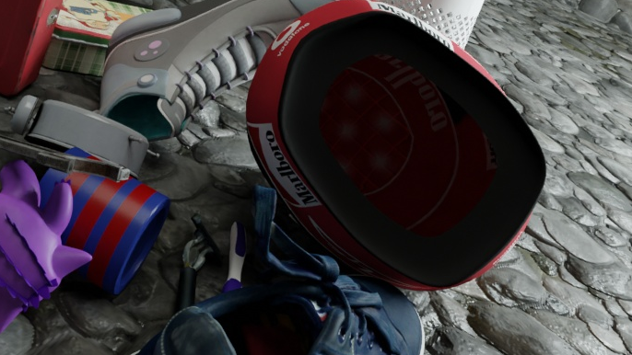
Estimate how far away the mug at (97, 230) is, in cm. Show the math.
Opposite edges: (42, 200), (170, 201)
Real span: about 9.1 cm
Span in pixels = sqrt((170 - 42)^2 + (201 - 200)^2) = 128 px
Focal length: about 850 px
Depth = focal length * real span / span in pixels = 850 * 9.1 / 128 = 60.4 cm
